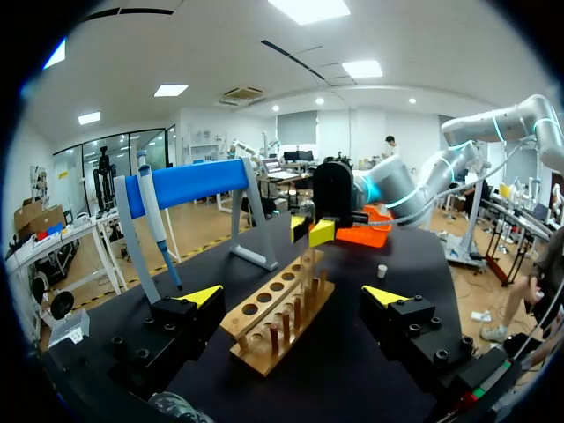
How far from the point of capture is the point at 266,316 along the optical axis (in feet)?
0.940

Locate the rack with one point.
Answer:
(278,318)

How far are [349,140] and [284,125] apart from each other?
2.308 meters

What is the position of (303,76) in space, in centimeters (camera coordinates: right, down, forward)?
(22.4, -271.7, 274.3)

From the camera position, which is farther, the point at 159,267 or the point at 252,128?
the point at 252,128

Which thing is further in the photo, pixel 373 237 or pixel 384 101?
pixel 384 101

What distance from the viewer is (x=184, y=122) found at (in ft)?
11.965

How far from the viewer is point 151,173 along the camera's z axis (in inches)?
8.69

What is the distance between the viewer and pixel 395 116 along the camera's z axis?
3881mm

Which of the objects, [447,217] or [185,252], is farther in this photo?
[447,217]

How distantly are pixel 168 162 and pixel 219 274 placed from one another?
5836 mm

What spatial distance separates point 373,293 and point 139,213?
1.052 feet

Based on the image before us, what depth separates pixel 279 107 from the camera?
483.5cm

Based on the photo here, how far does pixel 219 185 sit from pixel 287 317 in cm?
27.3

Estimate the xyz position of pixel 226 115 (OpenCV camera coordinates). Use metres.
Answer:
(-1.853, -2.970, 4.468)

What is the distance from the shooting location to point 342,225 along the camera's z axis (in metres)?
0.288

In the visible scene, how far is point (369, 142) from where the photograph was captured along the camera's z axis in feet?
14.683

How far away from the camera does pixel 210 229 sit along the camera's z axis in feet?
8.772
